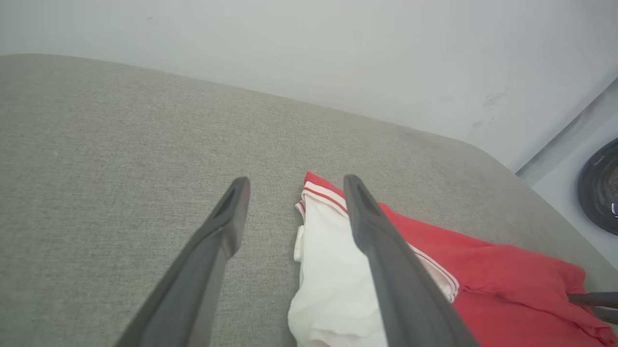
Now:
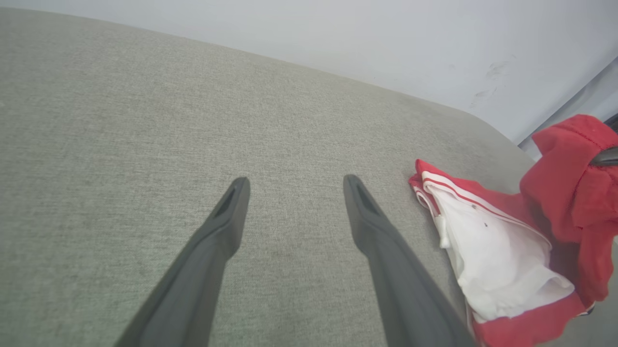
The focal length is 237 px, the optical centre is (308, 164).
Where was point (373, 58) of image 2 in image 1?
[375, 93]
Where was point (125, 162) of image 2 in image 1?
[164, 206]
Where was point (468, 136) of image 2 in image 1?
[466, 169]
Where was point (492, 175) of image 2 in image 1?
[489, 207]
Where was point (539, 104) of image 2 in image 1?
[536, 132]
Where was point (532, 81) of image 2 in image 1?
[527, 110]
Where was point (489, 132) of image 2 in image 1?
[486, 163]
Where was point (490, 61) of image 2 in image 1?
[485, 93]
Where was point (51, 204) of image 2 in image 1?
[105, 247]
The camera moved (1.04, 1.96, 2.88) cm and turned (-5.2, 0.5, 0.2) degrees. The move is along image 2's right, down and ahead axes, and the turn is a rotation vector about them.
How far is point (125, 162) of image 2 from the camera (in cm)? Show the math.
Same point in image 1: (164, 206)
Lens distortion: small
Corrected for the turn = (164, 206) rotated by (5.2, -0.5, -0.2) degrees = (163, 185)
Shift in x = 163 - 125 = 38 px
Pixels from centre = 163 - 308 = -145 px
Depth = (focal length * move right - pixels from centre * move ahead) / shift = (237 * 1.04 - (-145) * 2.88) / 38 = (246.48 - (-417.6)) / 38 = 664.08 / 38 = 17.5 cm
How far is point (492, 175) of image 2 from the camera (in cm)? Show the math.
Same point in image 1: (489, 207)
Lens distortion: small
Corrected for the turn = (489, 207) rotated by (5.2, -0.5, -0.2) degrees = (484, 184)
Shift in y = 184 - 175 = 9 px, too small to triangulate
Depth by eye ~ 35.9 cm
